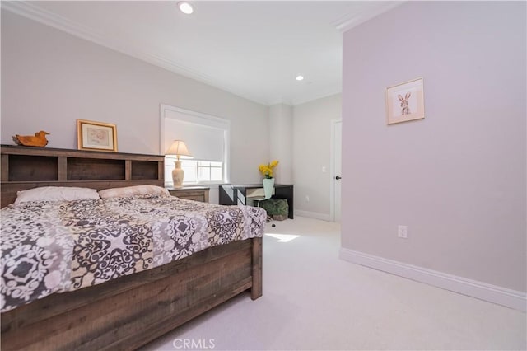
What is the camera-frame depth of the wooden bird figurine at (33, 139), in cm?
214.3
